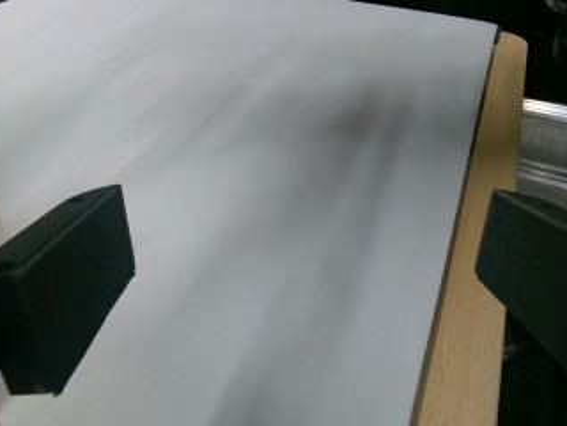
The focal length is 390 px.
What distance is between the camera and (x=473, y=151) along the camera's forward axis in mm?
264

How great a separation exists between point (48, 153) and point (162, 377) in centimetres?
17.2

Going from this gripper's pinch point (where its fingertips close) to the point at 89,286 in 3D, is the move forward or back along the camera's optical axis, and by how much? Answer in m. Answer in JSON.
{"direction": "back", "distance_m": 0.034}

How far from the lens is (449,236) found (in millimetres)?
200

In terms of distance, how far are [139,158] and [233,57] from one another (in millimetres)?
147

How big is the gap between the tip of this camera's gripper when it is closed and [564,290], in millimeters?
61

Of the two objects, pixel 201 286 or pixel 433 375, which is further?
pixel 201 286

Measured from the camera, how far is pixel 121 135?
0.839 ft

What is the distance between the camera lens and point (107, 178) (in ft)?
0.740

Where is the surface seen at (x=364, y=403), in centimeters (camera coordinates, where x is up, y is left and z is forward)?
(-7.1, -3.0, 14.3)

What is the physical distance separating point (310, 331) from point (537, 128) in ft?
4.738

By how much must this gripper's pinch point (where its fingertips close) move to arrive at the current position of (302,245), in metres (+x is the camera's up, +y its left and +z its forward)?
(-0.014, -0.001, 0.082)

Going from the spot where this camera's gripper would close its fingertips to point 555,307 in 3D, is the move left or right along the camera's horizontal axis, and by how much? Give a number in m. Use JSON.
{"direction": "right", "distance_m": 0.046}

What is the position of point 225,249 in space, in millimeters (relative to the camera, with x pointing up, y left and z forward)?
(-18, 29, 192)

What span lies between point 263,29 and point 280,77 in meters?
0.096

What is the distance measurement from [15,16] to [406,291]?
471 mm

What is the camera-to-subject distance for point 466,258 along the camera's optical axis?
0.197 m

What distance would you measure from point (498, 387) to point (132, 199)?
0.197 m

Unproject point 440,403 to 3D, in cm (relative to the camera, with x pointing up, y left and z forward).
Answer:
(-7.2, -5.9, 14.5)

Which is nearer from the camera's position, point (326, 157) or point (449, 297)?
point (449, 297)

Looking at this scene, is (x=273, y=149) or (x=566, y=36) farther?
(x=566, y=36)

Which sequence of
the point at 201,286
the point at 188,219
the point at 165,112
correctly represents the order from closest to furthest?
the point at 201,286 → the point at 188,219 → the point at 165,112

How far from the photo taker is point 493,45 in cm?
35.9

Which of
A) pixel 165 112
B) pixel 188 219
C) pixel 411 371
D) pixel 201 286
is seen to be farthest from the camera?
pixel 165 112

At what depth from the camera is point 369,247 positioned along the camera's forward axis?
194mm

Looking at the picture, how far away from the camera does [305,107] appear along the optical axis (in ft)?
0.929

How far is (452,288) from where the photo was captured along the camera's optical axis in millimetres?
182
